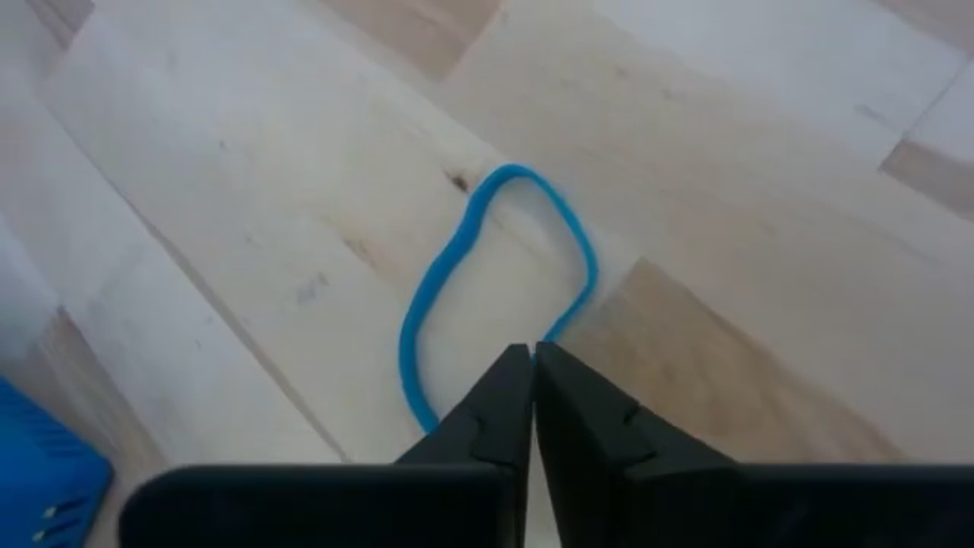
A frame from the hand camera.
What direction, left or right, puts the gripper in line with the blue basket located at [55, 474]?
Left.
Along the approach direction, how far is the blue basket past the fingertips, in mm?
Approx. 12 millimetres.
